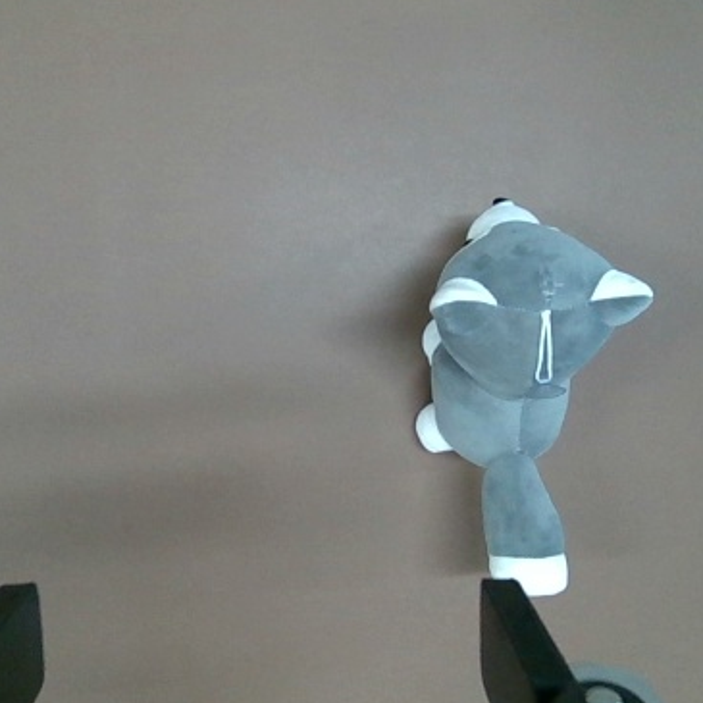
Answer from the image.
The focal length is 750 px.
### Relative to the gripper, how far over to the left or right is the toy at (526, 307)? Use centimeters. Positive means right.
14.7

### What vertical jog, in the gripper frame, puts the fingertips in line with the toy at (526, 307)? Use centimeters. Positive means down.
-3.4

### I need the approach-axis distance from the fingertips to the toy at (526, 307). Use centimeters.
30.0

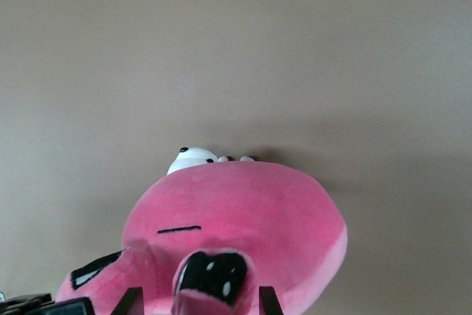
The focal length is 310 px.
### Relative to the gripper, how far over to the left or right is the pink toy? Use centimeters. Positive means right.
1.1

### What vertical jog, in the gripper frame, puts the fingertips in line with the pink toy? Use centimeters. Positive means down.
-2.7

### I need the approach-axis distance from the fingertips to the pink toy. Use centimeters.
4.0

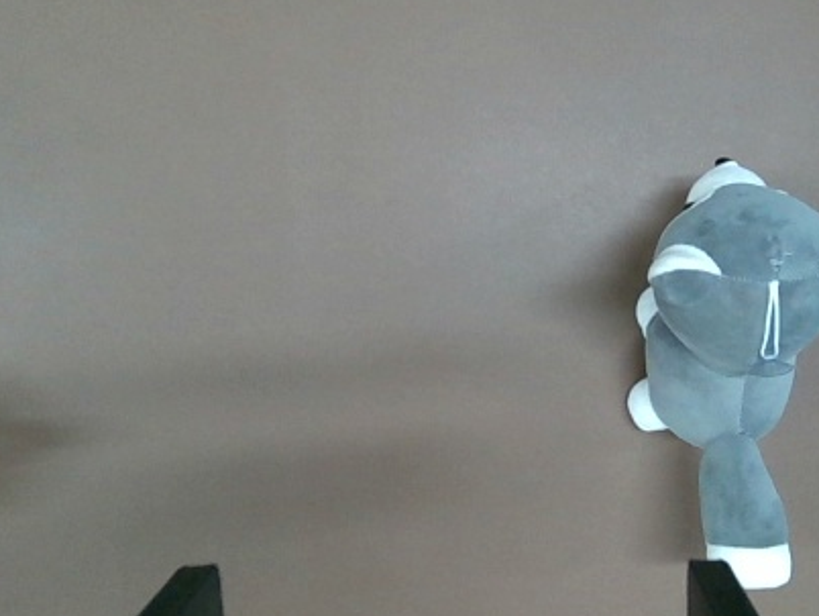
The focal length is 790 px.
### Relative to the gripper, how far over to the left or right is the toy at (750, 274)? Use centimeters. Use signs: + is right.
15.2

### What vertical jog, in the gripper frame, puts the fingertips in line with the toy at (750, 274)? Use centimeters. Use signs: + is down.
-3.3

### I need the approach-axis distance from the fingertips to the toy at (750, 274). Use centimeters.
28.9

